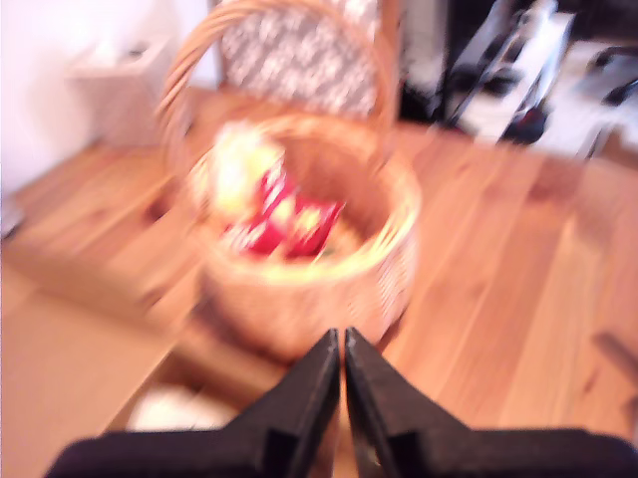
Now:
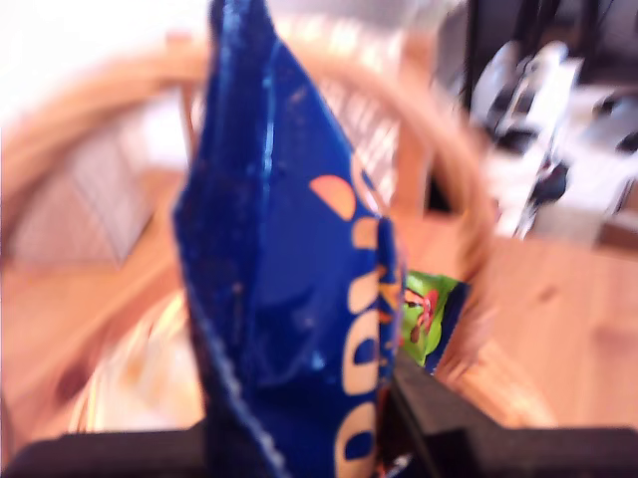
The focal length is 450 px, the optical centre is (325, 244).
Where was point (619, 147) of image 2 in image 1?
[604, 101]
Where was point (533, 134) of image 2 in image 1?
[514, 81]
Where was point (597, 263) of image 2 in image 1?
[501, 152]
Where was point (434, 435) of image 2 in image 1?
on the gripper
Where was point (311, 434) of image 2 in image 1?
moved
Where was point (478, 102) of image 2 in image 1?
[471, 50]
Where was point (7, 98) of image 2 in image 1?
[94, 23]
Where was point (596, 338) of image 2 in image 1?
[485, 192]
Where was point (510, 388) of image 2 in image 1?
[395, 169]
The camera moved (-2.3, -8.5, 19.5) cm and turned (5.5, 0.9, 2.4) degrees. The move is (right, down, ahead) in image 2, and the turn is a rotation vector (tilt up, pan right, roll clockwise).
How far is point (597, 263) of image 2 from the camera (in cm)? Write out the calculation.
Same point in image 1: (501, 152)
Lens distortion: small
Without the rotation = (501, 152) rotated by (-5.5, -0.9, -2.4) degrees = (487, 190)
Disparity in x = 487 - 597 = -110 px
Pixels from centre = 487 - 325 = 162 px
Depth = (focal length * move right - pixels from centre * move ahead) / disparity = (450 * (-2.3) - 162 * 19.5) / (-110) = (-1035 - 3159) / (-110) = -4194 / (-110) = 38.1 cm
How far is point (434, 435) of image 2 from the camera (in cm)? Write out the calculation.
Same point in image 1: it moves with the camera, so can't triangulate
Depth by eye ≈ 7.4 cm
